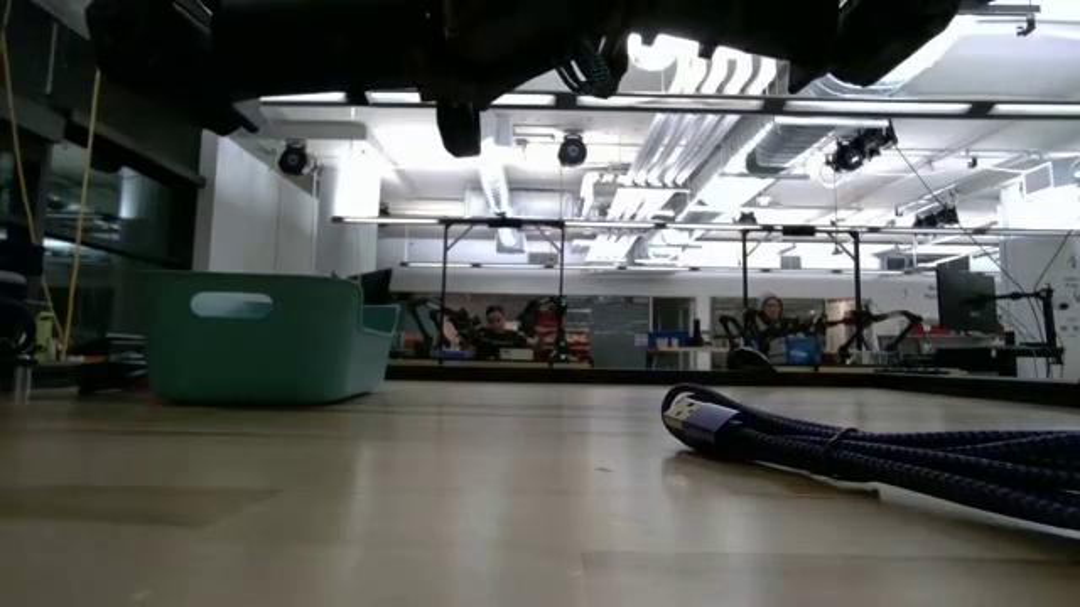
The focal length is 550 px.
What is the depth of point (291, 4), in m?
0.303
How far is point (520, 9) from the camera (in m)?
0.319
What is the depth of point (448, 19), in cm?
30.3
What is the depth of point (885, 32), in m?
0.340
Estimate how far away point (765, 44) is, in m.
0.360
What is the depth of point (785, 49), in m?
0.362
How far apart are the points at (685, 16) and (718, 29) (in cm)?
2.4
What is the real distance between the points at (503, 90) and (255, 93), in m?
0.146
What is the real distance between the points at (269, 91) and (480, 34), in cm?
13.1
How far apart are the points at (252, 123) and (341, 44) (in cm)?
7.5
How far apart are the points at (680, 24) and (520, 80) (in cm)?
10.9
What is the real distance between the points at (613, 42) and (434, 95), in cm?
15.1
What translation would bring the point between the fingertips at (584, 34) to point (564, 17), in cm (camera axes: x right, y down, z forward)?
-1.3, -0.5, -1.0
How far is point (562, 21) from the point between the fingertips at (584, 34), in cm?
1.8
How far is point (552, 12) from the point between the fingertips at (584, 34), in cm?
2.4
